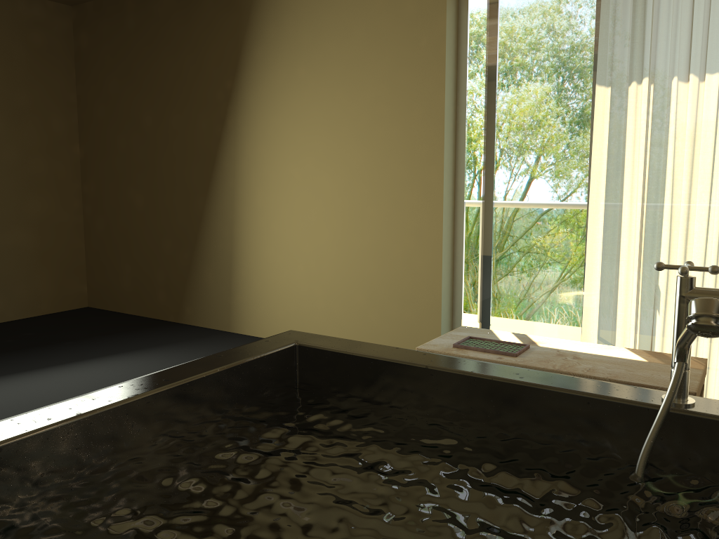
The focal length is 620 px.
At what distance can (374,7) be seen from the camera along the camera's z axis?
12.5 ft

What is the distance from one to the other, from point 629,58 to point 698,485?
8.23ft

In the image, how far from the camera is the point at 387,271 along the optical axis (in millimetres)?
3948

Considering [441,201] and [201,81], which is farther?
[201,81]

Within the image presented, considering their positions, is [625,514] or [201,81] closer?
[625,514]

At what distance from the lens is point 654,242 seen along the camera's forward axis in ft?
10.0

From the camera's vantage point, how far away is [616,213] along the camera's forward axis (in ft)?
10.3

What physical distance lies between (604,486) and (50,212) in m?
5.38

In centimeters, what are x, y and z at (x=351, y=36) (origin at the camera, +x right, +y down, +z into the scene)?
(-5, -141, 391)

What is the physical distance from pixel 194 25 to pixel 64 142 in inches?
68.1

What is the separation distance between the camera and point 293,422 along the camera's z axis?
4.29ft

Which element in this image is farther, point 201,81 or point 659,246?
point 201,81

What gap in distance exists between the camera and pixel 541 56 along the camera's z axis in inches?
136

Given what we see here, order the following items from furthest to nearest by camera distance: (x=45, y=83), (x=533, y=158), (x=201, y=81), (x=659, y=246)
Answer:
1. (x=45, y=83)
2. (x=201, y=81)
3. (x=533, y=158)
4. (x=659, y=246)

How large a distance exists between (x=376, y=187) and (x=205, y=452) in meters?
2.91

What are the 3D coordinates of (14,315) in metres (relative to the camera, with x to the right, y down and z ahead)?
(-2.87, 0.46, 5.17)

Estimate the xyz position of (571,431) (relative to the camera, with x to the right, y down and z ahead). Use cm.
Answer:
(40, 32, 117)

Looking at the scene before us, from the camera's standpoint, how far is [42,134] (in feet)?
17.3

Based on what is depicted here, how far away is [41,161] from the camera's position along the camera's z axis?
5281mm

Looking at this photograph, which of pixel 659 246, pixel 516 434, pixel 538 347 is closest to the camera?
pixel 516 434

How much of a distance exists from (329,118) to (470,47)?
1.00 metres

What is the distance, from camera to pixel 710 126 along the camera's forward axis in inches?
113

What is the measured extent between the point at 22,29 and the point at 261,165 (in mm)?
2470
